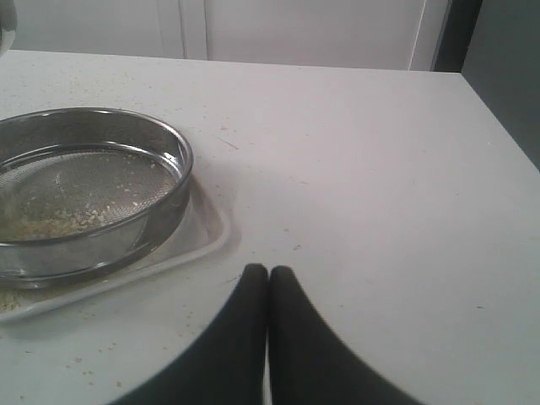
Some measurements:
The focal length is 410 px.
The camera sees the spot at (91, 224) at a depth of 37.2 centimetres.
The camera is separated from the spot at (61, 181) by 42.0 centimetres.
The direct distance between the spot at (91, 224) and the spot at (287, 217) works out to 17.7 centimetres.
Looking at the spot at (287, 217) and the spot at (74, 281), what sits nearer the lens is the spot at (74, 281).
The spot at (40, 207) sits 38.9 centimetres from the camera.
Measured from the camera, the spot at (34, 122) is 42.0 centimetres away.
